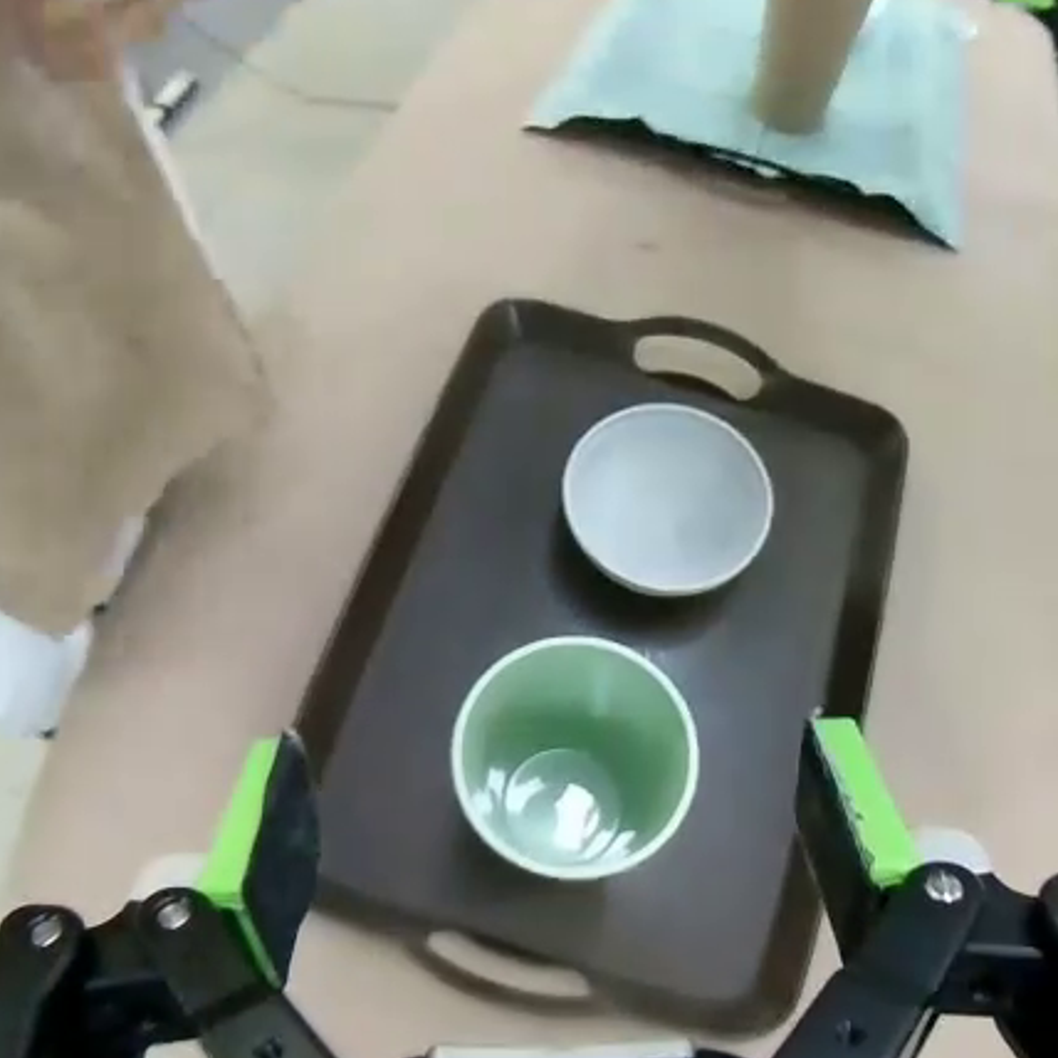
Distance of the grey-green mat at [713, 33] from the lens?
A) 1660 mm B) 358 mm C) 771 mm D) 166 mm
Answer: C
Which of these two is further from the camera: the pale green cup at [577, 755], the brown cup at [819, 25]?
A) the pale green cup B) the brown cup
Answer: B
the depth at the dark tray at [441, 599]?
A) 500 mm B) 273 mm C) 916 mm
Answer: A
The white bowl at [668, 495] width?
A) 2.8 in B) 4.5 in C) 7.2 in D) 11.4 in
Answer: B
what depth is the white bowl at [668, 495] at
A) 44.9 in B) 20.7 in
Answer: B
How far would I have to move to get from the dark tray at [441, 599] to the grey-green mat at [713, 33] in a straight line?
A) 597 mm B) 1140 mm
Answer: A
